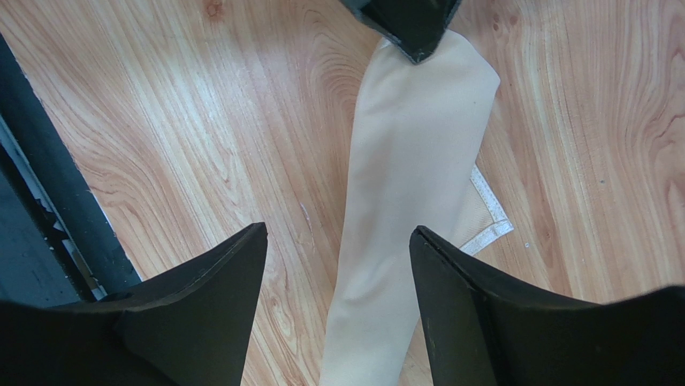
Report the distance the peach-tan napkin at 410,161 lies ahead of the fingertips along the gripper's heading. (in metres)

~0.061 m

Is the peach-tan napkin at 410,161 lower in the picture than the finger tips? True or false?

false

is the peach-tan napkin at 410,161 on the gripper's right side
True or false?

true

